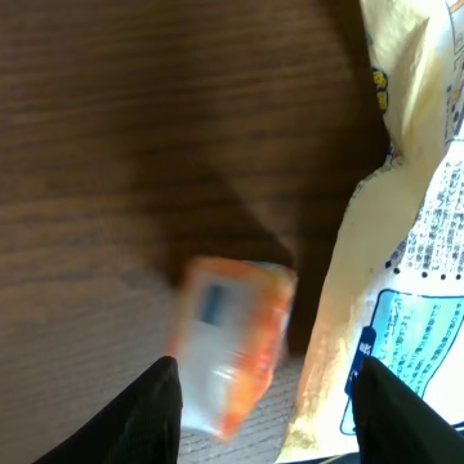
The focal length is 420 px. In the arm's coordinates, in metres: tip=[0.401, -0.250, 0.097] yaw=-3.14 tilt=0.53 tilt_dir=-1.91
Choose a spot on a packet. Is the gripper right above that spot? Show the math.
Packet: pixel (236, 294)
Where the gripper would land: (228, 330)
Gap right in the picture ≈ 0.003 m
Gap up in the picture ≈ 0.014 m
Picture right, in the arm's axes = (cos(yaw), sin(yaw)) = (cos(-3.14), sin(-3.14)) = (-1.000, -0.002)
Picture up, in the arm's axes = (-sin(yaw), cos(yaw)) = (0.002, -1.000)
Move = gap right · picture right + gap up · picture up = 0.003 · (-1.000, -0.002) + 0.014 · (0.002, -1.000) = (-0.003, -0.014) m
Goal = tip + move = (0.401, -0.250) + (-0.003, -0.014) = (0.398, -0.264) m
Distance to move = √((-0.003)² + (-0.014)²) = 0.014 m
Lined up (within 0.02 m)? 0.014 < 0.02, so yes
